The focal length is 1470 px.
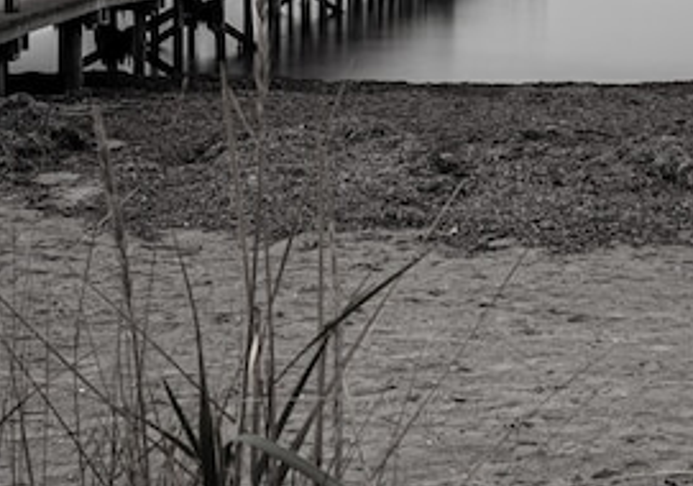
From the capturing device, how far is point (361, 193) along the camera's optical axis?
27.9 ft

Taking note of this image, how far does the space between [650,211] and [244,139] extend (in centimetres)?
289

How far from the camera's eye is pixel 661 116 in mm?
12067

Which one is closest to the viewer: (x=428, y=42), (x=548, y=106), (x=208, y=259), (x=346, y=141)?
(x=208, y=259)

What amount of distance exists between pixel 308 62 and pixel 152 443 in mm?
22674

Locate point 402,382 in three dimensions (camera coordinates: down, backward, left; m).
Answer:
(0.47, -5.04, -0.19)

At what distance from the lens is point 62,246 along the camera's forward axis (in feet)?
23.5

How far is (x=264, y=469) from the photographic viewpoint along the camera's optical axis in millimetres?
1708

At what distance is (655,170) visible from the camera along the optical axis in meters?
9.04

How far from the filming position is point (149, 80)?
1692 cm

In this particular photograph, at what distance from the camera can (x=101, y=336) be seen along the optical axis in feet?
18.7

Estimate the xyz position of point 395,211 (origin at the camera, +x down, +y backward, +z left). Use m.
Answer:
(-0.18, -8.04, -0.27)

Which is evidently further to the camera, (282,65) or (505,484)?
(282,65)

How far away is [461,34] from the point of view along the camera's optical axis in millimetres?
30394

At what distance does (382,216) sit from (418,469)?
3.81 m

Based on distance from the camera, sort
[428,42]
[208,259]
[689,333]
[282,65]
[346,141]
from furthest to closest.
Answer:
[428,42] → [282,65] → [346,141] → [208,259] → [689,333]

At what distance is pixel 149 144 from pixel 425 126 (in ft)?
6.88

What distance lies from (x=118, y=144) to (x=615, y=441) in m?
6.34

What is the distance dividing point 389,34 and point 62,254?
23517 mm

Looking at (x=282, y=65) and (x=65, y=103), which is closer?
(x=65, y=103)

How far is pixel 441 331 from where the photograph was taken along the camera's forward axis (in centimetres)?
575

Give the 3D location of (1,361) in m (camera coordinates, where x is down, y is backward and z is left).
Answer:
(0.40, -5.20, 1.18)
